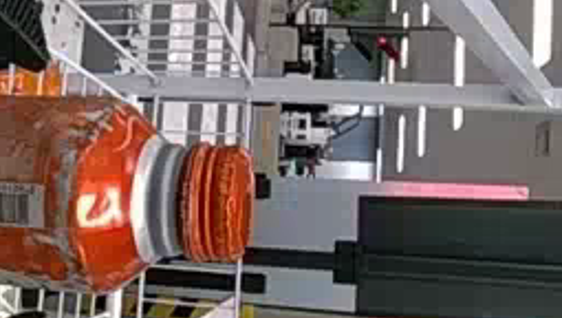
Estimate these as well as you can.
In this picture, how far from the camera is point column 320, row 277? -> Around 2.00 meters.
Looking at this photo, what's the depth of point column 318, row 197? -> I'd estimate 2.08 meters.
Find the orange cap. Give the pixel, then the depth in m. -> column 221, row 202, 0.14 meters
